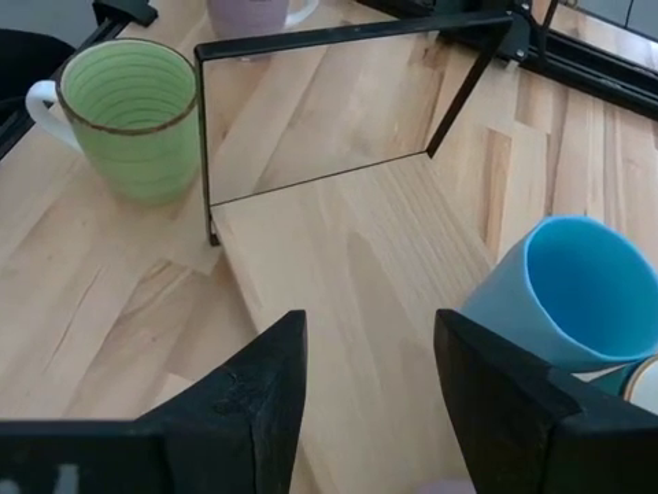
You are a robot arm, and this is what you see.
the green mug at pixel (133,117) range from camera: 33.9 centimeters
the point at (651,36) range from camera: 236.4 centimeters
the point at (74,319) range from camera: 31.4 centimeters
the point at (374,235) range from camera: 34.6 centimeters
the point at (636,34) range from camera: 65.3 centimeters
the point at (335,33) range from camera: 23.8 centimeters
